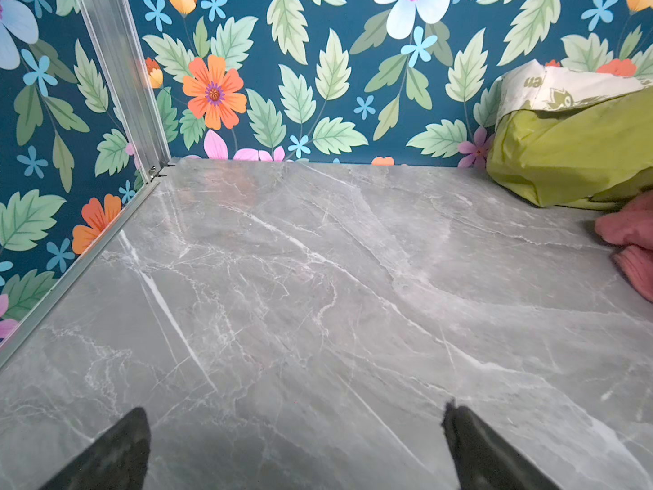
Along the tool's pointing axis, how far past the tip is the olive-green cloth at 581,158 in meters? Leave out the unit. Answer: 0.210
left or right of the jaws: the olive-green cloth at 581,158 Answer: right
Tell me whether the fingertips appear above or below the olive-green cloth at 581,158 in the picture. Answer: below
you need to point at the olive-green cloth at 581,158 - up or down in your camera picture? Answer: up
